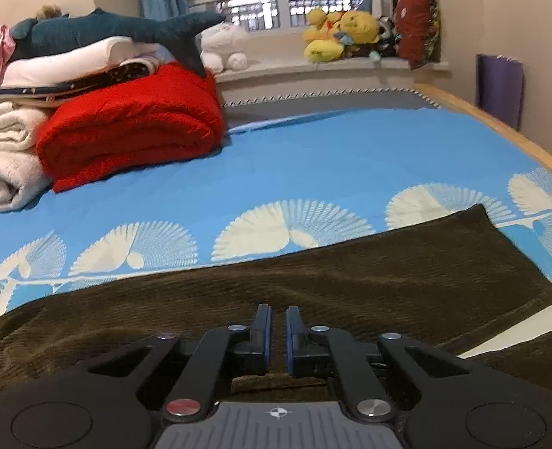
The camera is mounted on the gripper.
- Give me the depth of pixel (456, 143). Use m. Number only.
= 0.835
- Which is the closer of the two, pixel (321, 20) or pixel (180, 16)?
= pixel (180, 16)
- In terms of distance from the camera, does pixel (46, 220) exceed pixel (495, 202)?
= yes
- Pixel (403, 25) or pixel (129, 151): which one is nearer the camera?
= pixel (129, 151)
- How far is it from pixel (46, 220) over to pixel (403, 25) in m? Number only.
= 1.692
